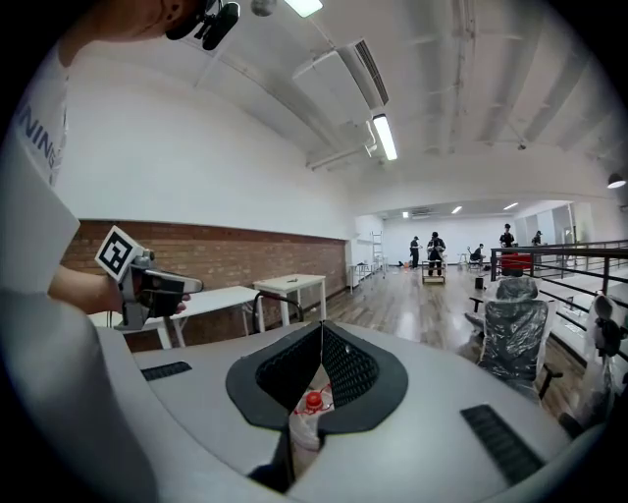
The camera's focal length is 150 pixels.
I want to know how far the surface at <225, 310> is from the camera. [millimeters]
Estimated at 1435 millimeters.
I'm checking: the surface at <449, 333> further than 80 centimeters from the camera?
yes
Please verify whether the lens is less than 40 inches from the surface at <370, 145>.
no
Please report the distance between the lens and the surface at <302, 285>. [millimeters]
The camera is 1696 millimeters from the surface at <302, 285>.
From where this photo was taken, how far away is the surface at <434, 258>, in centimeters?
388.4 centimeters from the camera.
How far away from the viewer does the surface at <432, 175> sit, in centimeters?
Looks like 281.0 centimeters.
